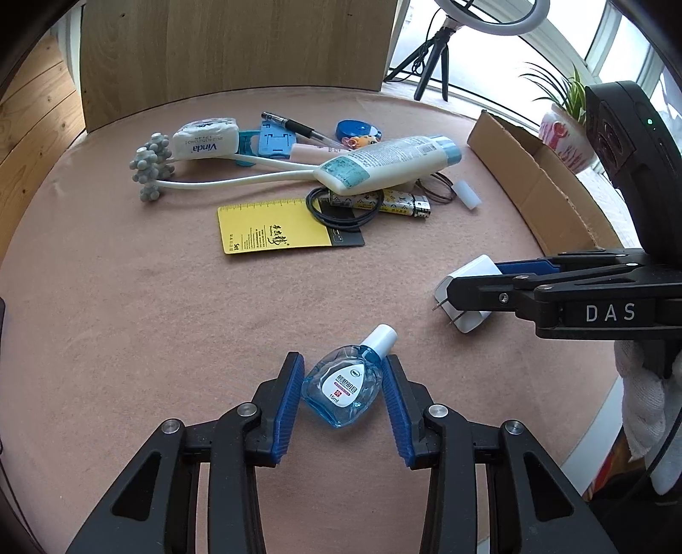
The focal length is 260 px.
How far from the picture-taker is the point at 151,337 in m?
0.117

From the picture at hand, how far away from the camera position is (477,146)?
297 millimetres

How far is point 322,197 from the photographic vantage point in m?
0.189

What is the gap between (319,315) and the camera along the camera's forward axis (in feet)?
0.472

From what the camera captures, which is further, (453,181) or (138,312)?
(453,181)

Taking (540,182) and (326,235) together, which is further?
(540,182)

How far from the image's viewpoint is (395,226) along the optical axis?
0.625 feet

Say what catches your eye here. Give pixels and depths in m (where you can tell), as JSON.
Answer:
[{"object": "charger", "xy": [469, 273]}, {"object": "pink tablecloth", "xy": [171, 320], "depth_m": 0.124}, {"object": "small blue eye-drop bottle", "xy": [341, 390], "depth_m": 0.107}]

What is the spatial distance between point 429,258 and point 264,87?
0.389 m

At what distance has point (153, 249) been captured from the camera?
0.469ft

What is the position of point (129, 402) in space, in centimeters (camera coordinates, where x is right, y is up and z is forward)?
(-11.4, -6.0, 9.6)

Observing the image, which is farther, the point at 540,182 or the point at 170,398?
the point at 540,182

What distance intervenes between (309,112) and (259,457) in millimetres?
346

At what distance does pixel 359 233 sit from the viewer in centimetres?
17.8

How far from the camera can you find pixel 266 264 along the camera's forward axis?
15.4cm

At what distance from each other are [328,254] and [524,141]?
1.356 feet

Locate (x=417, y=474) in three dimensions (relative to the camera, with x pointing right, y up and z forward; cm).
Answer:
(4.0, -9.6, 10.8)

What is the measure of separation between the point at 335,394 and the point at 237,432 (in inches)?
1.93
